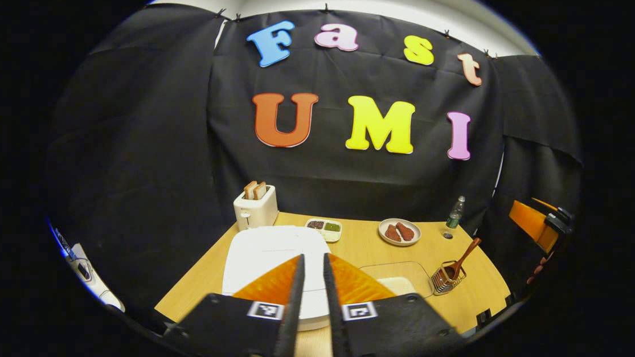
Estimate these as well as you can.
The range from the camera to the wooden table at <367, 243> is 62.8 cm.
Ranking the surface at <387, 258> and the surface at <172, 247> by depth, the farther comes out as the surface at <172, 247>.
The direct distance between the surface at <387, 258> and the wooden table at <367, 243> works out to 11.5 cm.
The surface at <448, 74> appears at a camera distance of 62.4 cm.
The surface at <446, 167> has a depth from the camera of 76.5 cm.
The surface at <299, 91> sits 76.1 cm from the camera.
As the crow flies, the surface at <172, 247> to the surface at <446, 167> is 144.6 cm.
